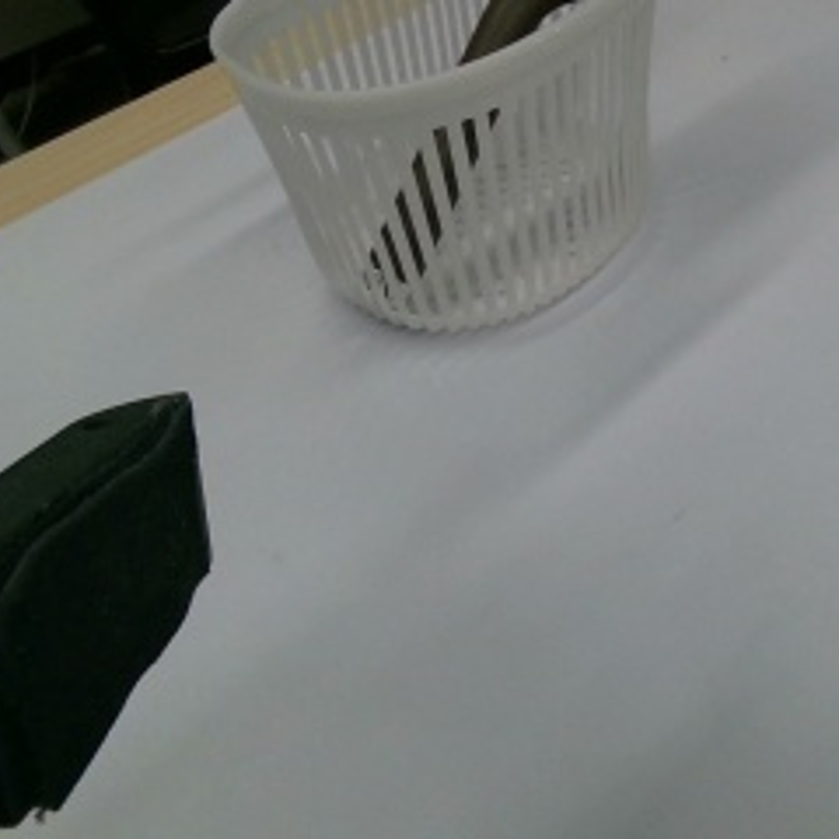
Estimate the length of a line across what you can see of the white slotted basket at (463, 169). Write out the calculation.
Physical size ≈ 11.8 cm
Opposite edges: (274, 164), (644, 164)
Apparent size = 644 − 274 = 370 px
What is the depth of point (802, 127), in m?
0.31
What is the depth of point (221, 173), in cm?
33.2
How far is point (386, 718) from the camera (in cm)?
18.0
